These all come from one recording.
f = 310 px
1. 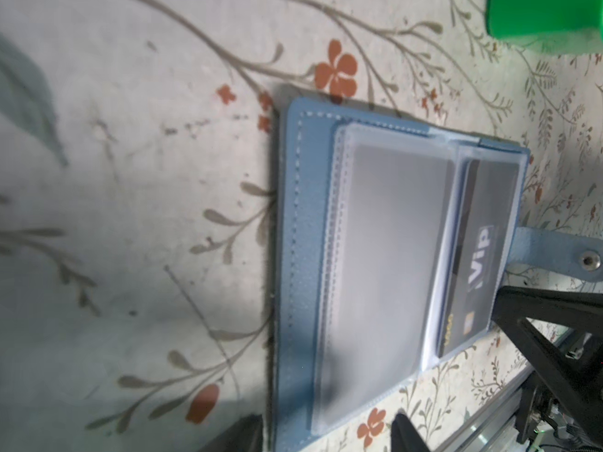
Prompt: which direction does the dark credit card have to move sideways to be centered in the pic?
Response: Left

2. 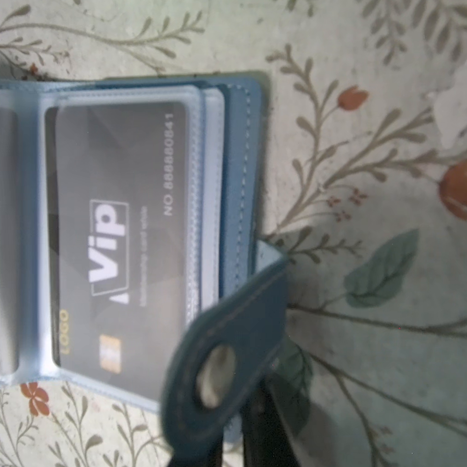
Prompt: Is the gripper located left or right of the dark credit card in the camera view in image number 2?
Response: Right

